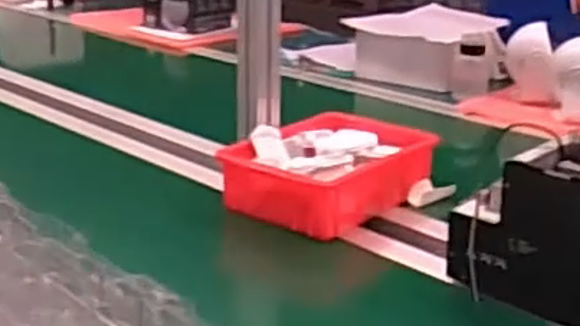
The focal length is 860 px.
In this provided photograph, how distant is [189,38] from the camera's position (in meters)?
2.216

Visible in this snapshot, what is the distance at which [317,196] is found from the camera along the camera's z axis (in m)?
0.972

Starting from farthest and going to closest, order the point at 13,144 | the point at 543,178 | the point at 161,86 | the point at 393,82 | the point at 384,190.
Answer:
1. the point at 161,86
2. the point at 393,82
3. the point at 13,144
4. the point at 384,190
5. the point at 543,178

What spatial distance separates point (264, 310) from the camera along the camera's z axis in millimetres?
1215

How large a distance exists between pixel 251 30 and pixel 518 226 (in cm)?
44.7

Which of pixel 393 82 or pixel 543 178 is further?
pixel 393 82

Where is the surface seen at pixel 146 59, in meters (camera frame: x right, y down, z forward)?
(-0.398, -0.287, 2.369)

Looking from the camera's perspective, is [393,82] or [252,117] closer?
[252,117]

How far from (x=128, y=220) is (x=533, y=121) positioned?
687mm

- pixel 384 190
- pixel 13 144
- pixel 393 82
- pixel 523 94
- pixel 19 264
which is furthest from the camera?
pixel 393 82

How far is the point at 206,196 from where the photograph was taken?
4.036 feet

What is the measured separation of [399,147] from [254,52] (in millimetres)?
221

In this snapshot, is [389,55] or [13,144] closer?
[13,144]

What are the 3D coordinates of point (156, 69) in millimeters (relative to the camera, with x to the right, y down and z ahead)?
(-368, -257, 2360)

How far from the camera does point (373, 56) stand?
1751mm

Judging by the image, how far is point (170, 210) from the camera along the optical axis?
4.115ft

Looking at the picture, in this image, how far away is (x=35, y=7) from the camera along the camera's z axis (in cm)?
279.6

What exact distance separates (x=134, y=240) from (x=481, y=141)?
629 mm

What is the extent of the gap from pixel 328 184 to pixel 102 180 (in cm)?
46.2

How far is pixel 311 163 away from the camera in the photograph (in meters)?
1.071

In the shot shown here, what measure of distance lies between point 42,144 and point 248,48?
0.425 metres

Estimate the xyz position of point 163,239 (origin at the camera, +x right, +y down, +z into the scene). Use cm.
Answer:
(-18.4, 11.1, 125.8)

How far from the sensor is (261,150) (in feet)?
3.507
